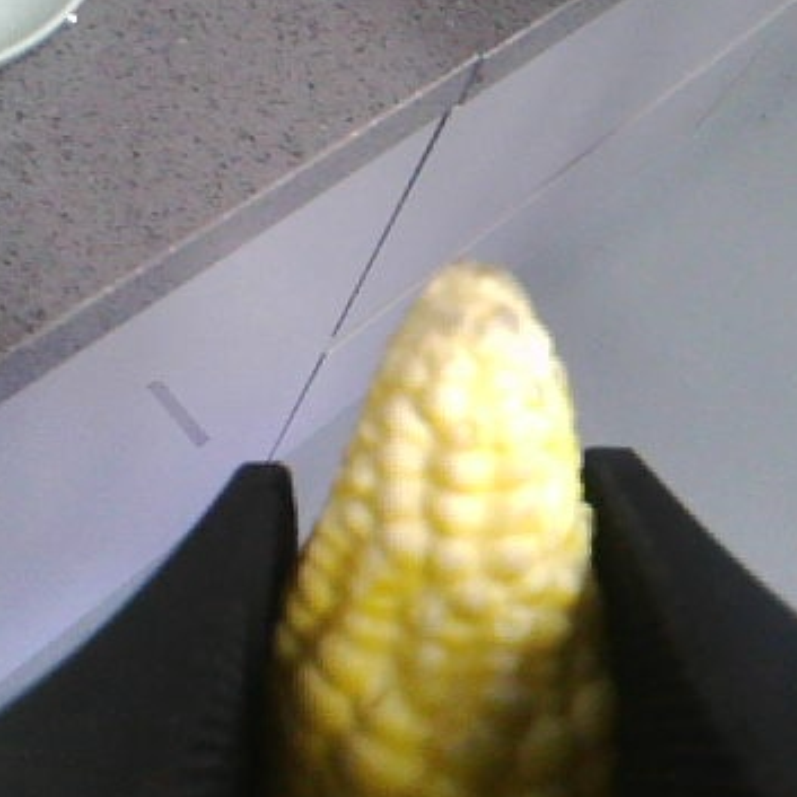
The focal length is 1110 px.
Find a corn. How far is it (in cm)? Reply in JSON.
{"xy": [441, 680], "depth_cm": 8.2}
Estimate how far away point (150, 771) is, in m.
0.064
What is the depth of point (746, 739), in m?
0.068
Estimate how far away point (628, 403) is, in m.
1.477
